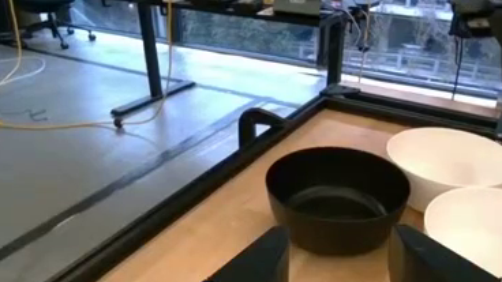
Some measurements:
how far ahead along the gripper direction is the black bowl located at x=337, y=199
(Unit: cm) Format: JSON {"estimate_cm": 40.6}
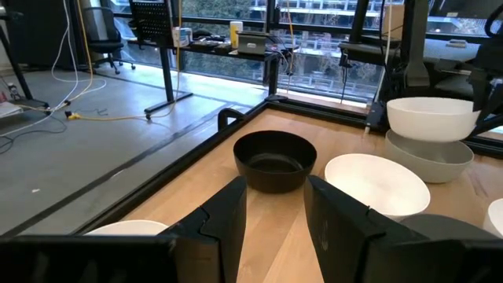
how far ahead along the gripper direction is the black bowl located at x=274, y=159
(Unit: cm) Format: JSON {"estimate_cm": 40.9}
